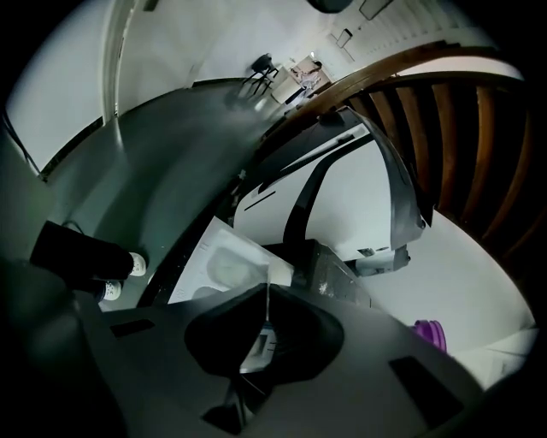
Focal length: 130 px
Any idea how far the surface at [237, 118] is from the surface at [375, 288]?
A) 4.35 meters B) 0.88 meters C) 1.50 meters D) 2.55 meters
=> D) 2.55 meters
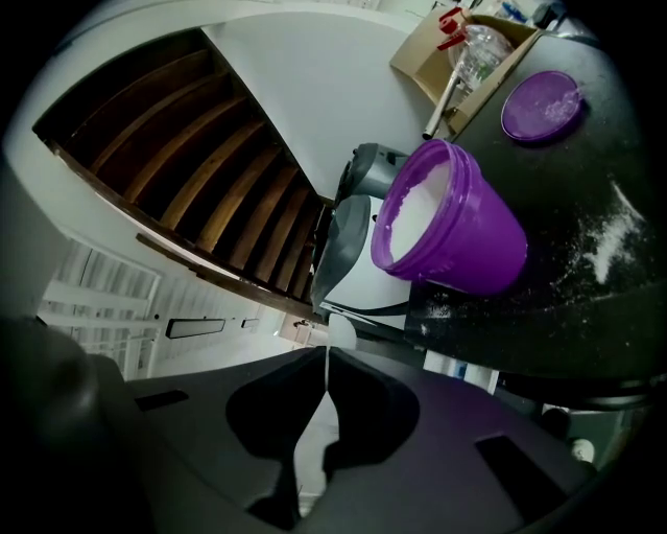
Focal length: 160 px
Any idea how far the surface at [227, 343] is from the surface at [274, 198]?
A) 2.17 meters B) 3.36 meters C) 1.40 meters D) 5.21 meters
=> B) 3.36 meters
